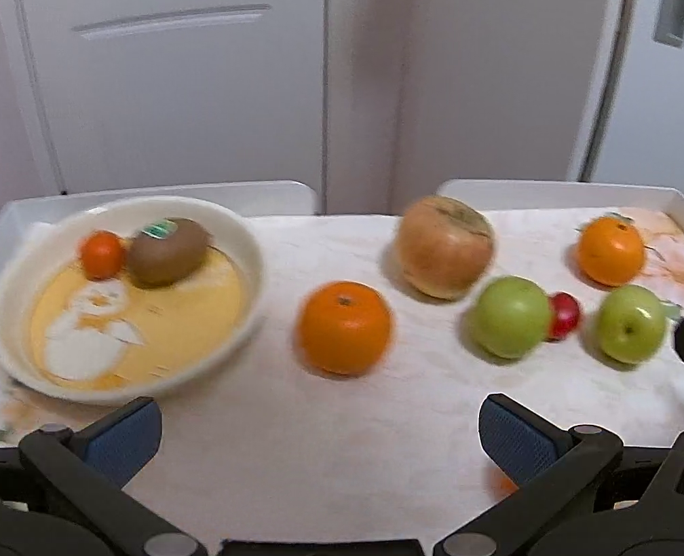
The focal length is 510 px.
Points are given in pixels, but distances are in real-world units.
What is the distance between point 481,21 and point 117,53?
0.881 meters

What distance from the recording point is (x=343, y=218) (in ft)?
1.397

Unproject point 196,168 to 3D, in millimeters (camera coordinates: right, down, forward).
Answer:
(-397, -303, 1328)

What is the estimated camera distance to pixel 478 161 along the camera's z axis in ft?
2.577

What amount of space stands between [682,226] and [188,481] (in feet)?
1.648

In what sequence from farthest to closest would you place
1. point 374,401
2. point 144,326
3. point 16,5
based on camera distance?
1. point 16,5
2. point 144,326
3. point 374,401

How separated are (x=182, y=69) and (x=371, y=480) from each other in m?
1.162

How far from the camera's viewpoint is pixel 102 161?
4.165 ft

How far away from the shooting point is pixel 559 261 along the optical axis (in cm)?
40.3

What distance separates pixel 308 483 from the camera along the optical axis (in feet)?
0.819

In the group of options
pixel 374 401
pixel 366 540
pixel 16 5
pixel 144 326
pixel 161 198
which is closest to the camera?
pixel 366 540

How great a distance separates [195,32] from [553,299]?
1086 mm

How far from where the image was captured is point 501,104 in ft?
2.199

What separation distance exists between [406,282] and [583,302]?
143 millimetres

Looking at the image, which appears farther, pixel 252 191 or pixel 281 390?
pixel 252 191

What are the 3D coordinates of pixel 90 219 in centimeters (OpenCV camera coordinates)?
(-20.2, -4.8, 37.1)

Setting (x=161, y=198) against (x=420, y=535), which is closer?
(x=420, y=535)

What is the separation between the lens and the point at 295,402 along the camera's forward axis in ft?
0.948

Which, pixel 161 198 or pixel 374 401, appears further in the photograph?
pixel 161 198

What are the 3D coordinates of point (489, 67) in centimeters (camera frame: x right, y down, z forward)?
(22.4, -31.7, 69.5)

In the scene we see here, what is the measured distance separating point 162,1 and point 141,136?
14.79 inches

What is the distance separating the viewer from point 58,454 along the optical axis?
8.0 centimetres

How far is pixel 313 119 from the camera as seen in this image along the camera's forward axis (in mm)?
1277
